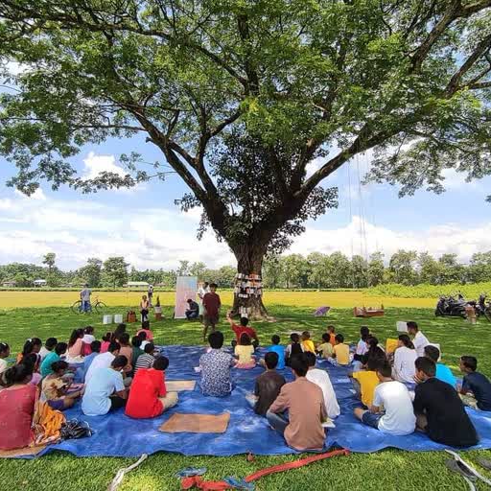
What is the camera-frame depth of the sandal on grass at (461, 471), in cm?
367.4
